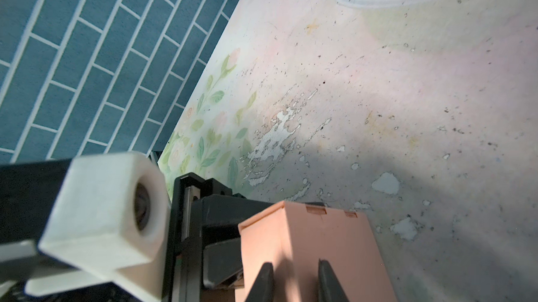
Q1. Would moving the gripper 2 cm in its pointing direction leave it still before the orange box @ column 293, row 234?
A1. No

Q2. Hey, is the hand aimed at the orange box to within about 2.9 cm?
A2. Yes

